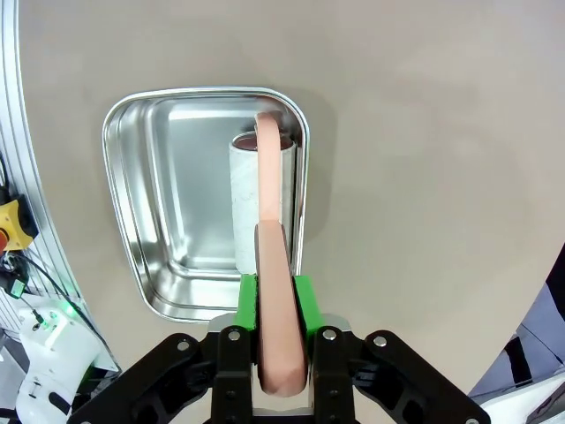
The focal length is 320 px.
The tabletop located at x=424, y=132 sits 23.3cm from the camera.
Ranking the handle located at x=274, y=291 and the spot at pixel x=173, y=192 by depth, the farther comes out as the spot at pixel x=173, y=192.
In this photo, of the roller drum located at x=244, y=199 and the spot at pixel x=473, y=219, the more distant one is the spot at pixel x=473, y=219.
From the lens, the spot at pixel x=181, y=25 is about 19.0cm away.
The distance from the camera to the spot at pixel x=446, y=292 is 32.2cm.
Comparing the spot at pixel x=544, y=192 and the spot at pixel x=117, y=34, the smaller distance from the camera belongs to the spot at pixel x=117, y=34.
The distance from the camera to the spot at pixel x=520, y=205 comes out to 26.7cm.
